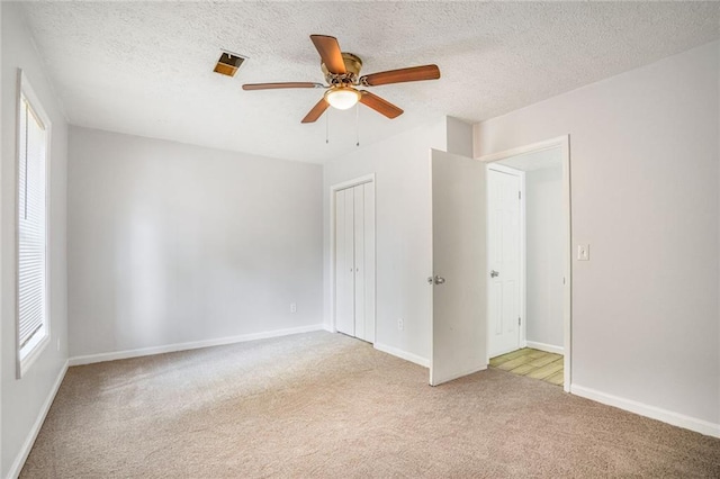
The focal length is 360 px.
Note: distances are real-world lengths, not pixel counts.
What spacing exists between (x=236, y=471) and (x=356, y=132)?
3.09 meters

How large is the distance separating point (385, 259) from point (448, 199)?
3.95 ft

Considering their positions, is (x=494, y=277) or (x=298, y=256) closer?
(x=494, y=277)

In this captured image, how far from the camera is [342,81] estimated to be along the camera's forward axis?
2.14 metres

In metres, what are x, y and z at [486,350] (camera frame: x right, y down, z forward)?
(1.23, 1.08, 3.53)

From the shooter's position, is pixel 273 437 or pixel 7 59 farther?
pixel 273 437

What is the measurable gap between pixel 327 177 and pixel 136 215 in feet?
7.86

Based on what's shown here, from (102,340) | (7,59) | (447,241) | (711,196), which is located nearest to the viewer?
(7,59)

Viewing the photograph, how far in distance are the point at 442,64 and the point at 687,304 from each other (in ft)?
7.20

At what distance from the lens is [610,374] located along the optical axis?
2.63 meters

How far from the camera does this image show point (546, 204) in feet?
14.2

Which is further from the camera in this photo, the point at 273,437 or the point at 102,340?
the point at 102,340

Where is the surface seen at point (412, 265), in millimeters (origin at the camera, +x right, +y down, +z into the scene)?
(542, 274, 3756)

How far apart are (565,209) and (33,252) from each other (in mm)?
3871

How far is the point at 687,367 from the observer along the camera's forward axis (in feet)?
7.46

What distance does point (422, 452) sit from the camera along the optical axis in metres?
2.06

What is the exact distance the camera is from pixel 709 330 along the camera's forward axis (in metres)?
2.20

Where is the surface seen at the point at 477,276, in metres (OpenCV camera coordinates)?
(1.12, 0.35, 3.44)

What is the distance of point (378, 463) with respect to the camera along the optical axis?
1964mm

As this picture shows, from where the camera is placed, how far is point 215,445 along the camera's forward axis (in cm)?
216

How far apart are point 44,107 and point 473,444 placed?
3647 millimetres

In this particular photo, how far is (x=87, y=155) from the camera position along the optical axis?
12.1 feet

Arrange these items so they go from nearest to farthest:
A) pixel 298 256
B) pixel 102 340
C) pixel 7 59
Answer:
1. pixel 7 59
2. pixel 102 340
3. pixel 298 256
